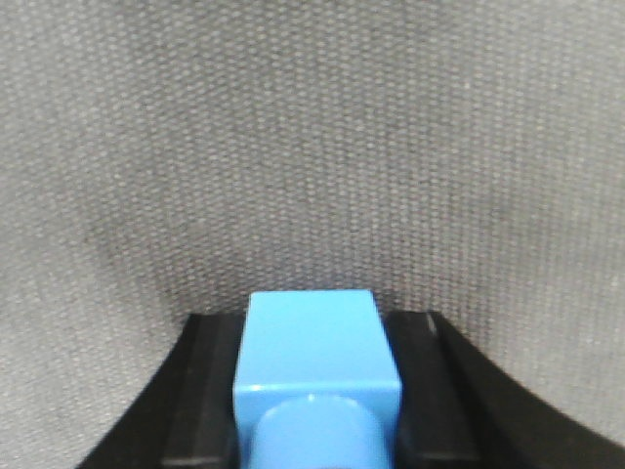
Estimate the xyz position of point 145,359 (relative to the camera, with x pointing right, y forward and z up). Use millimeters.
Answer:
(-42, 124, -36)

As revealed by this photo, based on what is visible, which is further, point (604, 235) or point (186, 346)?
point (604, 235)

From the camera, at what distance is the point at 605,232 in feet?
0.379

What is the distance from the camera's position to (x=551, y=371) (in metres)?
0.128

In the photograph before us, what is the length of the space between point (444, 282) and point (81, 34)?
98 mm

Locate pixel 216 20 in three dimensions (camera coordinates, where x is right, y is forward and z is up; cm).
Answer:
(-1.9, 9.8, 4.0)

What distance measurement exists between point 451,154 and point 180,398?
0.245ft

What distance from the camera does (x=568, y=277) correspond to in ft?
0.392

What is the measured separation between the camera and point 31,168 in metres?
0.107

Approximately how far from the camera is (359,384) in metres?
0.081

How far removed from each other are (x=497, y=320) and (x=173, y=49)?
0.327 ft

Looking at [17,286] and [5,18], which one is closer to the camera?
[5,18]

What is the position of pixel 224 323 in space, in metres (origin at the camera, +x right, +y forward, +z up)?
(-0.019, 0.102, -0.022)

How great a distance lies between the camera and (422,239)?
0.115 m

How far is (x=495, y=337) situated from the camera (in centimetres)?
12.4

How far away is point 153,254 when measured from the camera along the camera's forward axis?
115mm

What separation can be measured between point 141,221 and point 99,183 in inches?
0.48

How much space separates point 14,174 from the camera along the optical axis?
0.352 feet

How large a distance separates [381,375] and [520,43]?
73 millimetres

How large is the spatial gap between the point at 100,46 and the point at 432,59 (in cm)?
6.8
